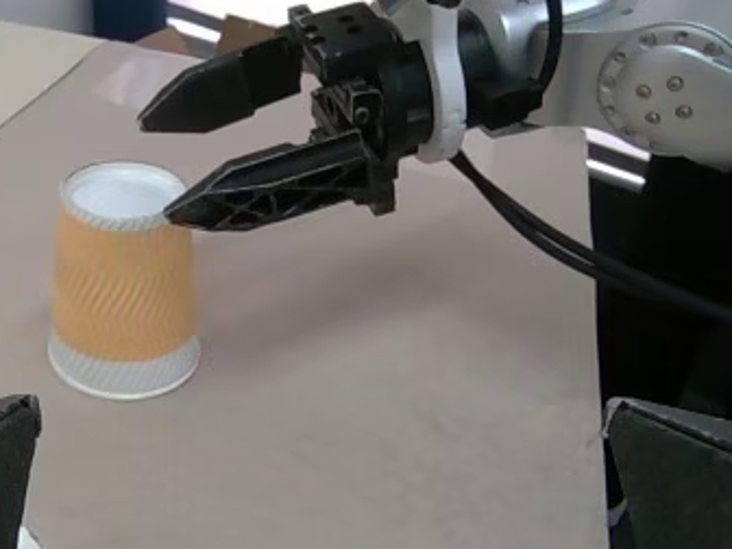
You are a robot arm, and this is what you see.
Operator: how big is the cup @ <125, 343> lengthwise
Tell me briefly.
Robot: Estimated 10.0 cm.
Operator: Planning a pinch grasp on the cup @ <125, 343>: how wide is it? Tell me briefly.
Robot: The cup @ <125, 343>: about 6.1 cm.
